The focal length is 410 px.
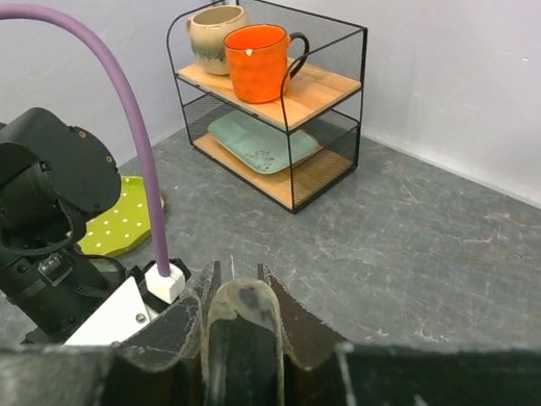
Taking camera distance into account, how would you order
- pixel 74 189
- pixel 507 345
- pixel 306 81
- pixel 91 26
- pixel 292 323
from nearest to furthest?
pixel 292 323
pixel 74 189
pixel 507 345
pixel 306 81
pixel 91 26

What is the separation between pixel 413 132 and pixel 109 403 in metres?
0.784

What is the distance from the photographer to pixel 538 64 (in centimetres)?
56.8

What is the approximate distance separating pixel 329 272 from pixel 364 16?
1.428ft

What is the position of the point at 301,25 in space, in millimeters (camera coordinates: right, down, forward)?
(48, -279, 652)

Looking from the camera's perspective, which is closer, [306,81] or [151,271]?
[151,271]

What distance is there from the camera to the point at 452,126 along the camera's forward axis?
70.2cm

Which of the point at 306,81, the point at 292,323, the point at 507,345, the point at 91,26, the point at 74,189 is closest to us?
the point at 292,323

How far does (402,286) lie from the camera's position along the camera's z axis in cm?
55.8

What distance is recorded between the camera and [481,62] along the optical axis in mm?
617

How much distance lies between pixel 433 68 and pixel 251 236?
39.7cm

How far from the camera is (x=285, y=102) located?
605mm

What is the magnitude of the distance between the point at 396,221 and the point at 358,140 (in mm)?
152

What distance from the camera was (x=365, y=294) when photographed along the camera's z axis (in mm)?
554

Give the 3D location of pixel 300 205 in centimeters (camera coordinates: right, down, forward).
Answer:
(4.8, 0.5, 67.3)

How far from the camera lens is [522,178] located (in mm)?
666

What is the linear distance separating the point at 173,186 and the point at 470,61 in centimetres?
52.5

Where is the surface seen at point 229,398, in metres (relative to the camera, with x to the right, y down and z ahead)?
(-0.008, 0.039, 0.080)

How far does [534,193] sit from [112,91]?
0.779 m

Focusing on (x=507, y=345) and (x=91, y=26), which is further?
(x=91, y=26)

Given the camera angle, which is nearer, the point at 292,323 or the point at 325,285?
the point at 292,323

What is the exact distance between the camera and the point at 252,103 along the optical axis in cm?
61.2

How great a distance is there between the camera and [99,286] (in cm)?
28.6
